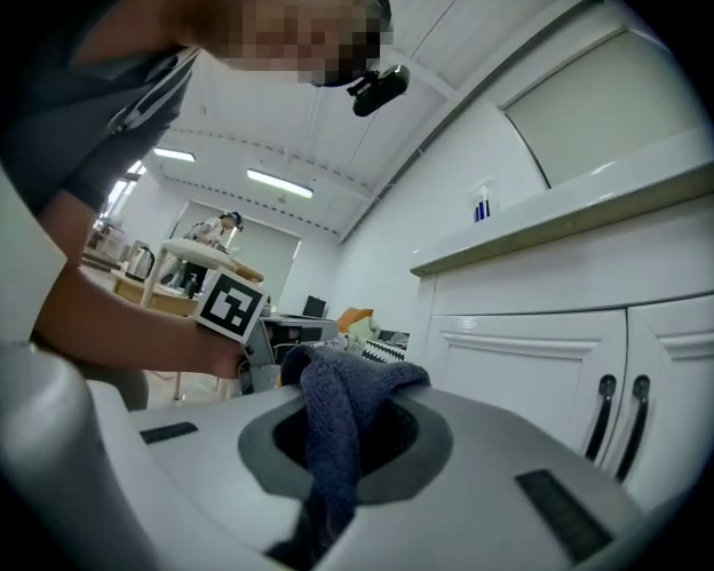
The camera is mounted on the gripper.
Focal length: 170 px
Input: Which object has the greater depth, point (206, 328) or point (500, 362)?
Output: point (500, 362)
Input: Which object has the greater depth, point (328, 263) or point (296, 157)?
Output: point (328, 263)
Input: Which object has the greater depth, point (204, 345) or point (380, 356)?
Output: point (380, 356)
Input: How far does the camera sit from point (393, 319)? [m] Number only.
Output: 1.354
